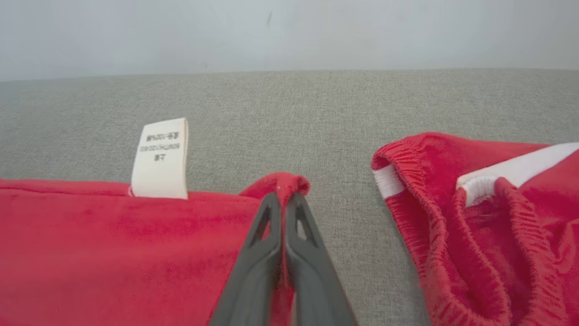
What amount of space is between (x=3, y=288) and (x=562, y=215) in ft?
0.874

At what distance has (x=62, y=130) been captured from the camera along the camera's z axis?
10.35 inches

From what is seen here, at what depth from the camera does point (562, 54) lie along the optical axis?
39.5cm

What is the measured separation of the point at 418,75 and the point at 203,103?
0.215 m

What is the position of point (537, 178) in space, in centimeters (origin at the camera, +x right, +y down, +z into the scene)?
(12.4, 0.7, 14.6)

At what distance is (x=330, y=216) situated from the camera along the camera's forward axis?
0.180 meters

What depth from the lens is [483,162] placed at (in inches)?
6.26

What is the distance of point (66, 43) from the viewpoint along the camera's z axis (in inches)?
19.62

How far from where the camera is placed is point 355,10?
39.9 cm

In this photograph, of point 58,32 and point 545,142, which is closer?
point 545,142

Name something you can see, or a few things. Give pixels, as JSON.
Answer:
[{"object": "white care label", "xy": [161, 157]}]

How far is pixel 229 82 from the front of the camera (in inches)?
12.34

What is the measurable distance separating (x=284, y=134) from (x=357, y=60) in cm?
27.1

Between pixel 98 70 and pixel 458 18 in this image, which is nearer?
pixel 458 18

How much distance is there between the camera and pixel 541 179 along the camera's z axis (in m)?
0.145

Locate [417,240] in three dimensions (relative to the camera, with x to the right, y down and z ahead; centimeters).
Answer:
(6.5, 4.0, 15.2)

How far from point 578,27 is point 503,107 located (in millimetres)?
256

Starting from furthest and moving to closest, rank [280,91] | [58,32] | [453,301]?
[58,32], [280,91], [453,301]
